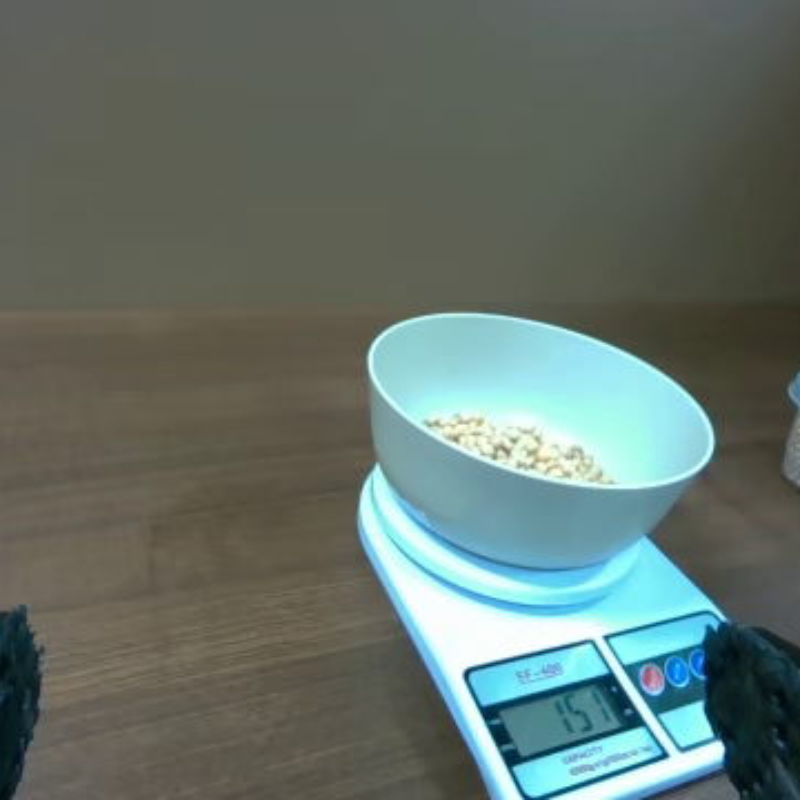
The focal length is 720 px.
Prompt: How far off is the white bowl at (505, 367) from the hand's fingertips? I need it in millimeters. No need to be exact. Digits only.
Response: 341

Prompt: How far off is the white scale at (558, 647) from the hand's fingertips? I need it in millimeters. No need to be exact. Digits only.
Response: 239

